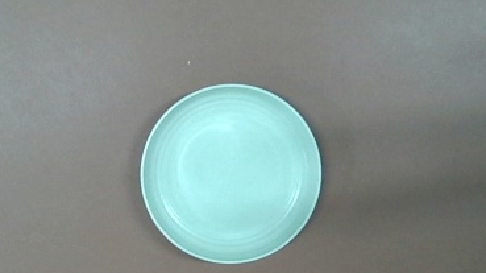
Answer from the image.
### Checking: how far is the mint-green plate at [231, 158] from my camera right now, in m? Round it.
0.54 m.

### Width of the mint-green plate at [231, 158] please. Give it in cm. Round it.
18 cm.

